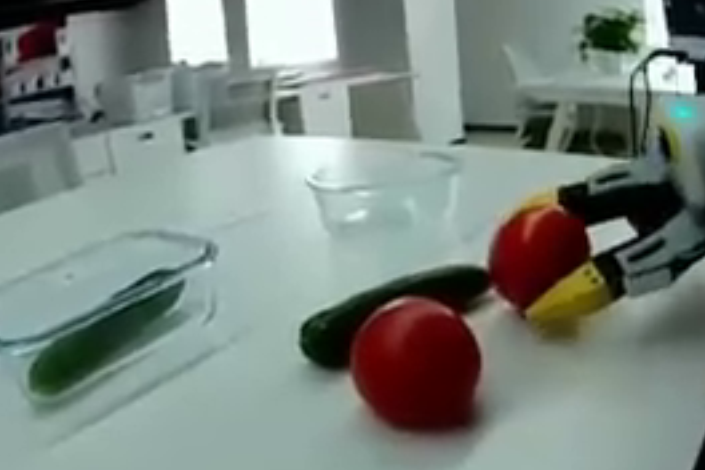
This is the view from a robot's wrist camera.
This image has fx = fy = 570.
Reading the image from its left edge, does the cucumber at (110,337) come later than the red tomato at (412,351)?
(A) no
(B) yes
=> A
Choose true or false: the red tomato at (412,351) is to the left of the cucumber.
(A) true
(B) false
=> B
